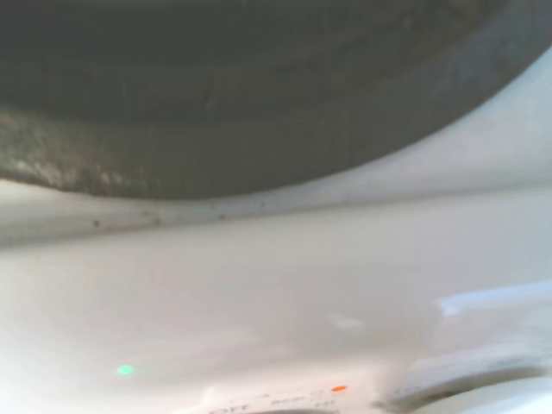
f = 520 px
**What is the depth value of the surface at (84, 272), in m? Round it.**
Roughly 0.09m from the viewpoint.

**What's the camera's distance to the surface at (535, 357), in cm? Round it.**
13cm, roughly.

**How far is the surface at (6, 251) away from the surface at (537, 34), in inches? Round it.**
Estimated: 5in.

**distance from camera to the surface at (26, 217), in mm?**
It's 98mm away.

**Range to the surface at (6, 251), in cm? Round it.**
It's roughly 9cm from the lens.

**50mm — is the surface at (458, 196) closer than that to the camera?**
No.

